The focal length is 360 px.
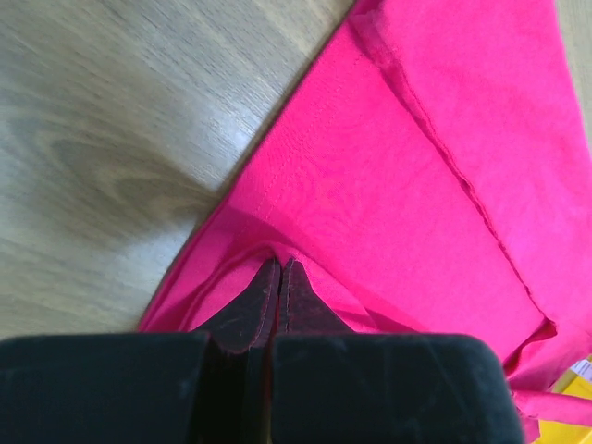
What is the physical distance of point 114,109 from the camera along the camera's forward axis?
117mm

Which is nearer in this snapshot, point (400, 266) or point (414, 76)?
point (414, 76)

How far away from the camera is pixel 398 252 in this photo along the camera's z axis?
0.734 ft

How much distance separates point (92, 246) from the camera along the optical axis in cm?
13.4

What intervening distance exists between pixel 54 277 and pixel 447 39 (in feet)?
0.627

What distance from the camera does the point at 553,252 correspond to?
32.8 centimetres

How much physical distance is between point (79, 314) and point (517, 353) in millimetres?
434

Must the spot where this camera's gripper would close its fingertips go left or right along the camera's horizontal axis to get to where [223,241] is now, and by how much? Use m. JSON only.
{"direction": "left", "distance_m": 0.027}

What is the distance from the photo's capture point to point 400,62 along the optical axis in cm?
15.5

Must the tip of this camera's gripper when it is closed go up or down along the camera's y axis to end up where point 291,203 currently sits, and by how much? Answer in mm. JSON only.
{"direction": "up", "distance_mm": 27}

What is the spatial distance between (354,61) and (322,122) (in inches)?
1.09

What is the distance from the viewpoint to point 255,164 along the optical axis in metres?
0.149

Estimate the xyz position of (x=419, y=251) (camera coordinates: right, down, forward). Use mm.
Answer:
(78, 15, 234)

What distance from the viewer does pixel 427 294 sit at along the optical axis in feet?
0.868

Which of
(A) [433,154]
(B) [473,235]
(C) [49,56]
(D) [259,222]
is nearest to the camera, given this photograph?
(C) [49,56]

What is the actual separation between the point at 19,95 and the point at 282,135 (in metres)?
0.087

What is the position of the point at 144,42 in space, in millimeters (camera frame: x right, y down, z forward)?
(-48, -58, 112)

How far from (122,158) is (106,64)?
3.0 centimetres

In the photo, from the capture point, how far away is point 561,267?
350 millimetres

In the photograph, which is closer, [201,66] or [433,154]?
[201,66]

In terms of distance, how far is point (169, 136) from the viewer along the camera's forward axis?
12.9 cm

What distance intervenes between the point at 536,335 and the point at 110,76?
0.471 m

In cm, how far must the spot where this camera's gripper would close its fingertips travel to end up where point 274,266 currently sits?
1.8

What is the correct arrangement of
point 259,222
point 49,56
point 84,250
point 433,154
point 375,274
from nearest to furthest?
point 49,56
point 84,250
point 259,222
point 433,154
point 375,274

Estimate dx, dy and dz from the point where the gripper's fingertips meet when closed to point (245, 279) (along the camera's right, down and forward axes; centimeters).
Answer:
(-1.9, 0.8, 1.9)

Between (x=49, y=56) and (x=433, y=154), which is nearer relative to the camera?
(x=49, y=56)

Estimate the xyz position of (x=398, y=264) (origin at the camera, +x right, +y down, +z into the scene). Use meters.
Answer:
(0.063, 0.023, 0.230)
